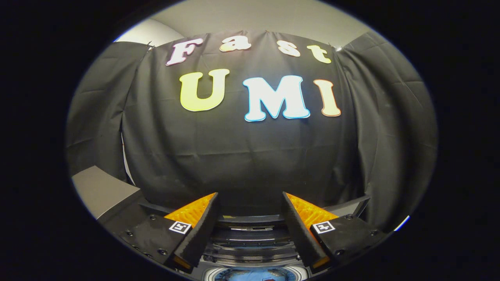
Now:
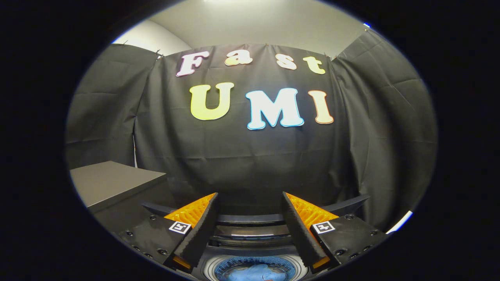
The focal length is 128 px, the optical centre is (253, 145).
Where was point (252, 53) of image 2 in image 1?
[250, 39]
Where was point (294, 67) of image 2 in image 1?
[298, 54]
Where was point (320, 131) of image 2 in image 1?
[326, 125]
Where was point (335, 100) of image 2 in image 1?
[342, 92]
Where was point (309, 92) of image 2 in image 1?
[315, 81]
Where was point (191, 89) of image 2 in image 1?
[181, 78]
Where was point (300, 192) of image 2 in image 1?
[302, 192]
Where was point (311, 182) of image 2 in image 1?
[314, 180]
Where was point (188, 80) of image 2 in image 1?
[178, 68]
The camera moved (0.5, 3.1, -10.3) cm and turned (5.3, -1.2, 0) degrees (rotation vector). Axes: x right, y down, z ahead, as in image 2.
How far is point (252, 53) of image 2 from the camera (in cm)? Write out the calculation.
Match in image 1: (250, 39)
Lens distortion: too large to triangulate
Estimated depth ≈ 82.2 cm
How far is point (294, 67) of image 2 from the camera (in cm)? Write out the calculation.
Match in image 1: (298, 54)
Lens distortion: too large to triangulate
Estimated depth ≈ 83.4 cm
